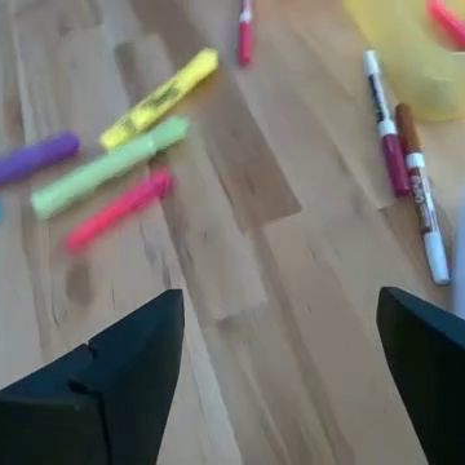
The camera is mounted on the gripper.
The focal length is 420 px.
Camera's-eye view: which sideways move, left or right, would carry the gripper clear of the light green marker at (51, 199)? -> Right.
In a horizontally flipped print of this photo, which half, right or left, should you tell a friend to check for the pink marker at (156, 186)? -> Right.
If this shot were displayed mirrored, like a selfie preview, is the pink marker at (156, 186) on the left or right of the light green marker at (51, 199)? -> Left.
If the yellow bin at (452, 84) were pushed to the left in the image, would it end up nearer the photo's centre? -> Yes.
